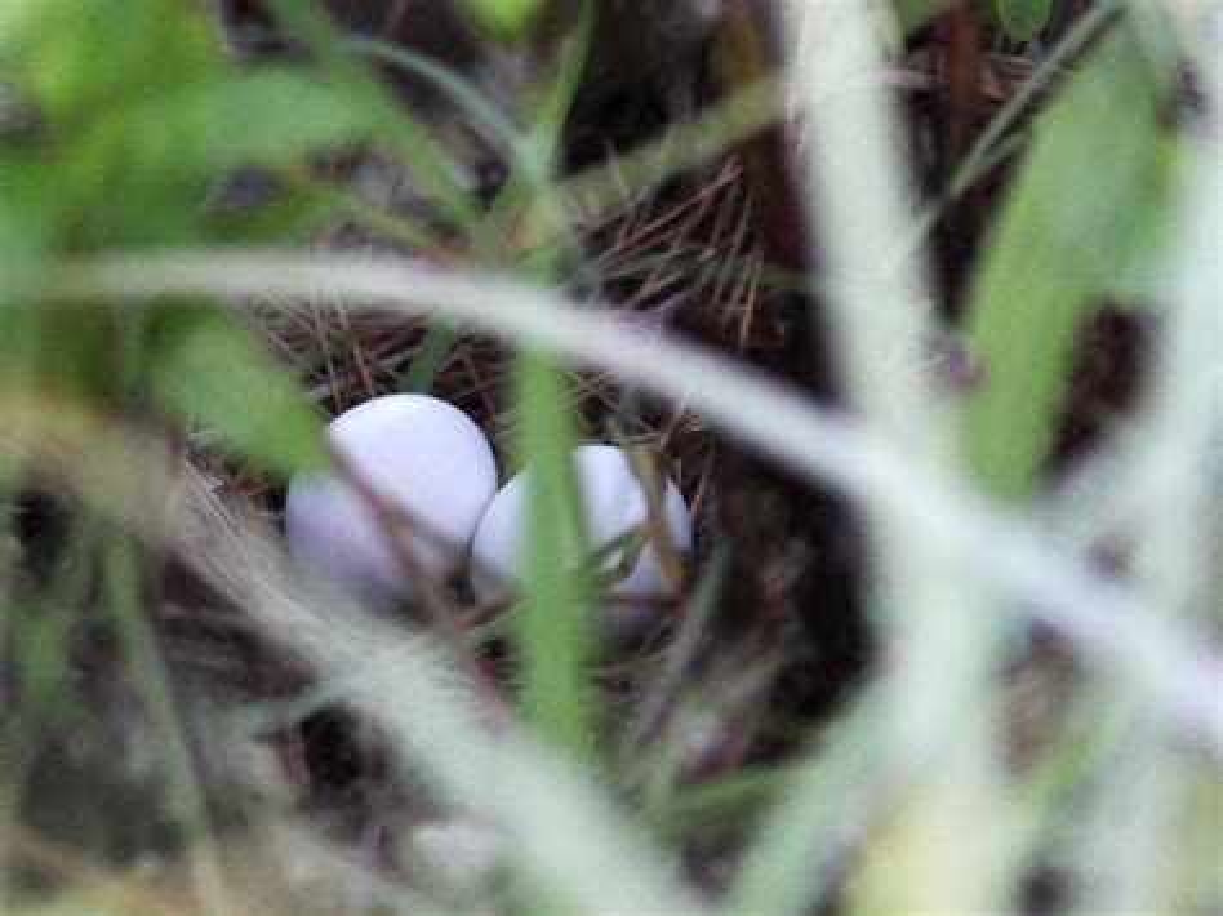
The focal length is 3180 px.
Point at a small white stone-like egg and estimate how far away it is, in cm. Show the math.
Location: (602, 525)
Endpoints: (473, 543), (687, 509)
Size in pixels = √((687 − 473)² + (543 − 509)²) = 217 px
True size ≈ 3.1 cm
Distance from the camera = focal length × true size ÷ size in pixels = 3180 × 3.1 ÷ 217 = 45.4 cm
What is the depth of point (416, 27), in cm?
52.9
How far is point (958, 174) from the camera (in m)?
0.41
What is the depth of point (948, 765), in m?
0.30
